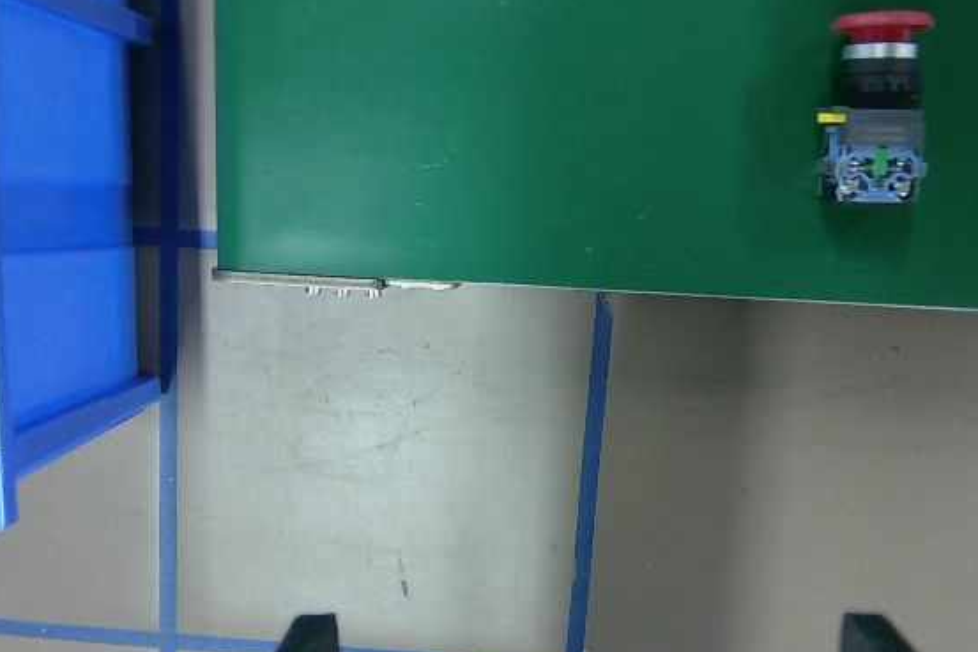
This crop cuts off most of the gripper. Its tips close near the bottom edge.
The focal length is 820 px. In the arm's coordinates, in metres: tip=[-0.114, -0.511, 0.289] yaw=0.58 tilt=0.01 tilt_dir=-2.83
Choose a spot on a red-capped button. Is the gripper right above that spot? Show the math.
Red-capped button: at (869, 27)
Spot straight below the gripper: (565, 379)
Gap right in the image ≈ 0.129 m
Gap up in the image ≈ 0.163 m
Image right, in the arm's axes = (cos(yaw), sin(yaw)) = (cos(0.58), sin(0.58)) = (0.836, 0.548)
Image up, in the arm's axes = (-sin(yaw), cos(yaw)) = (-0.548, 0.836)
Move = gap right · image right + gap up · image up = 0.129 · (0.836, 0.548) + 0.163 · (-0.548, 0.836) = (0.019, 0.207) m
Goal = tip + move = (-0.114, -0.511) + (0.019, 0.207) = (-0.095, -0.304) m
Length of the move = √(0.019² + 0.207²) = 0.208 m
Lined up (within 0.02 m)? 0.208 ≥ 0.02, so no
